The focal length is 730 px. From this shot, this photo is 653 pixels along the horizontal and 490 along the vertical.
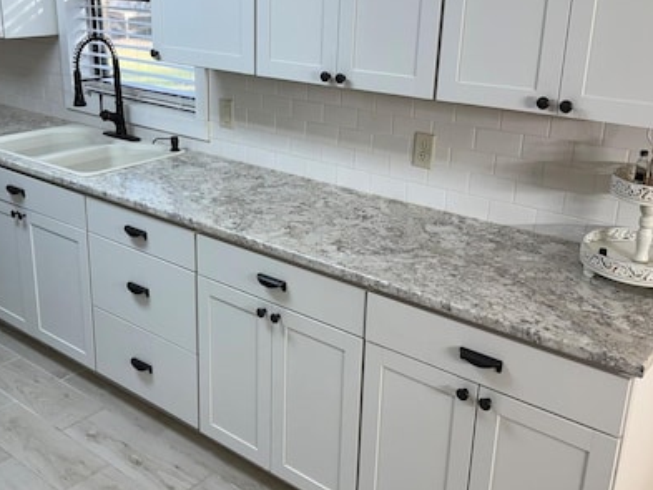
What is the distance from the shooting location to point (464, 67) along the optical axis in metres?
1.93

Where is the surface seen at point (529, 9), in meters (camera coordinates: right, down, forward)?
(0.49, -0.58, 1.78)

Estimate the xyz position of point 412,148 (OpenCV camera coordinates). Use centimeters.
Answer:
(29, -32, 244)

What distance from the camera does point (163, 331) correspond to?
256 centimetres

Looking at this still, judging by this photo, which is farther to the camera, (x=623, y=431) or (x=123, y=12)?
(x=123, y=12)

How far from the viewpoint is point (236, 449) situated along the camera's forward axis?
2482 mm

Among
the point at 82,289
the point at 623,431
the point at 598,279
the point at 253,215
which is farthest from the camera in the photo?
the point at 82,289

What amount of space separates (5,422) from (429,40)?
6.96 ft

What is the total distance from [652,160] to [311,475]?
1328 millimetres

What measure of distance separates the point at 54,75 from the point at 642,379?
307cm

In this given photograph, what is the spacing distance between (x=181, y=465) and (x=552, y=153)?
1.63 metres

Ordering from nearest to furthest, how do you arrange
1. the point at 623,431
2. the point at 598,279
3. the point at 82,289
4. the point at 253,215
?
the point at 623,431
the point at 598,279
the point at 253,215
the point at 82,289

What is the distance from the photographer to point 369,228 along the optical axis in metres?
2.27

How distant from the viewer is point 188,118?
10.0 feet

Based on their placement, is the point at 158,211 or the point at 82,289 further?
the point at 82,289

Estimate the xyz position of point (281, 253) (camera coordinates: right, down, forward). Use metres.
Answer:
(-0.13, 0.02, 2.09)

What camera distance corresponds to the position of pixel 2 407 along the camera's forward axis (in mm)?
2856

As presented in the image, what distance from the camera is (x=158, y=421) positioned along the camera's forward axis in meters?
2.82

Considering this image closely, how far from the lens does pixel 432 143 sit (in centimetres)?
238

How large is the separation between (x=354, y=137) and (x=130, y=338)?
112 centimetres

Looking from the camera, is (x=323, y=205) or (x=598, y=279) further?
(x=323, y=205)

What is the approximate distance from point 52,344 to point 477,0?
2.24 m

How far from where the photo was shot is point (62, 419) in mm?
2808
